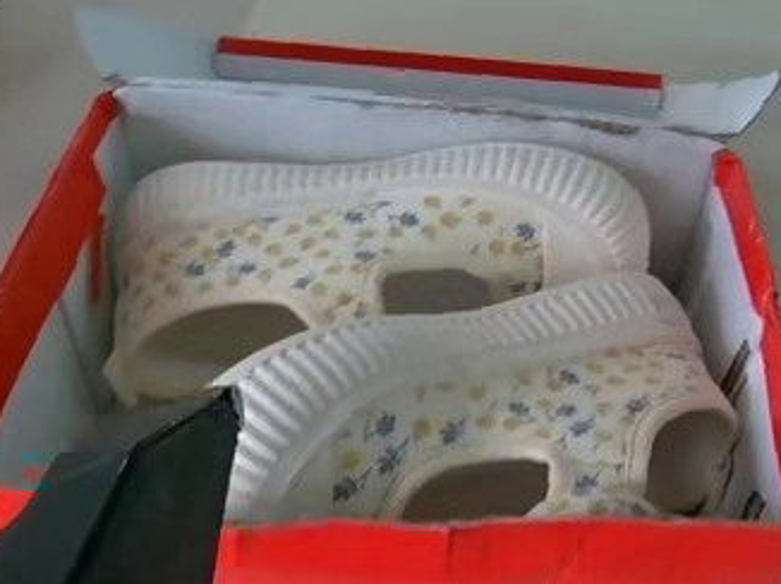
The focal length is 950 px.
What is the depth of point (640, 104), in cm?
30.9
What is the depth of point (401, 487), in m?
0.221
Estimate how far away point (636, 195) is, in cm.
29.4
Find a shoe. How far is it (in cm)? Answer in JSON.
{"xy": [238, 257], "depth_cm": 27.1}
